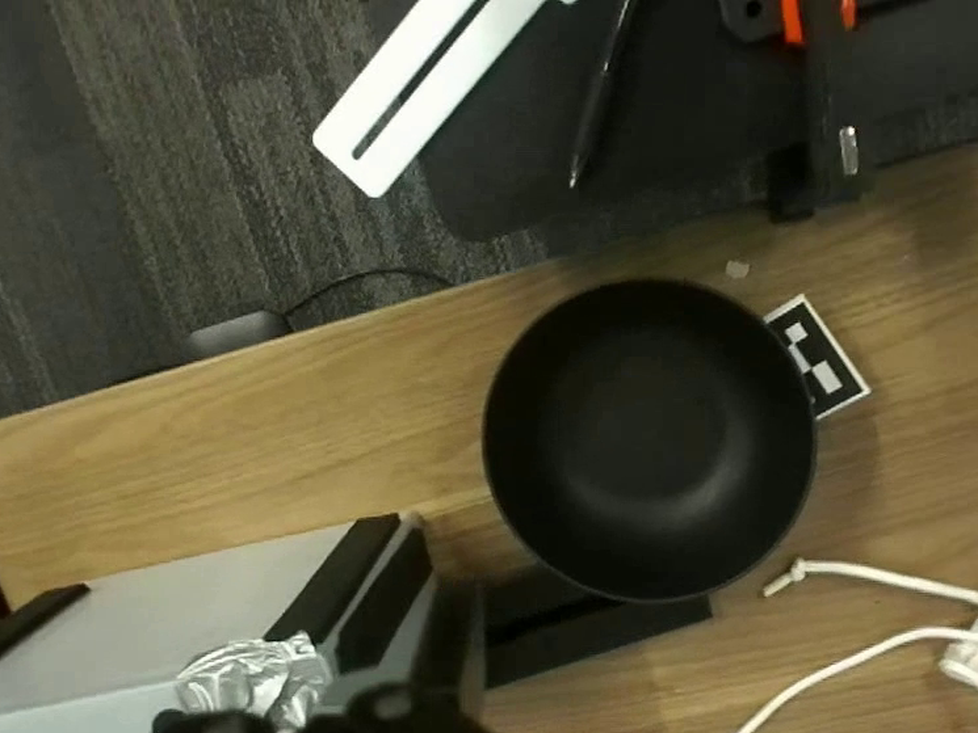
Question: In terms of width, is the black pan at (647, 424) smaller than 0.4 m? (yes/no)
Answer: Yes

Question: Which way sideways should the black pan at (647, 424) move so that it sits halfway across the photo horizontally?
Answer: Left

